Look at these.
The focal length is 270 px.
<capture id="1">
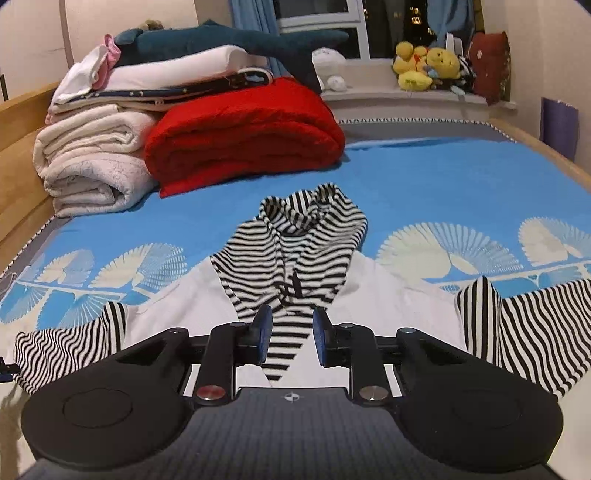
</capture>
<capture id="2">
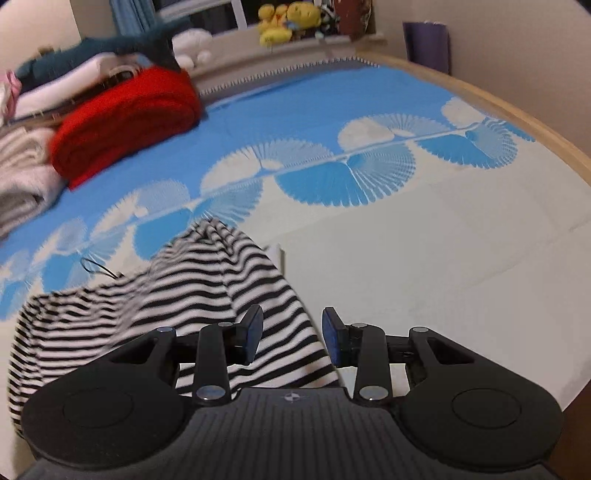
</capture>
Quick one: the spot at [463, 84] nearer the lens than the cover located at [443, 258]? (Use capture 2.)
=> No.
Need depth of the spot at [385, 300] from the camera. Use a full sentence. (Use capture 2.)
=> From the lens, the spot at [385, 300] is about 29.6 cm away.
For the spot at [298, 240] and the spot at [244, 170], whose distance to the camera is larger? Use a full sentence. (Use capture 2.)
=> Between the spot at [298, 240] and the spot at [244, 170], the one lying at greater depth is the spot at [244, 170].
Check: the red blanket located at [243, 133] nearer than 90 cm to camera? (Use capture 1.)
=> Yes.
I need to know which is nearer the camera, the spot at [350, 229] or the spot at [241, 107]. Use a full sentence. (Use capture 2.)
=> The nearer to the camera, of the spot at [350, 229] and the spot at [241, 107], is the spot at [350, 229].
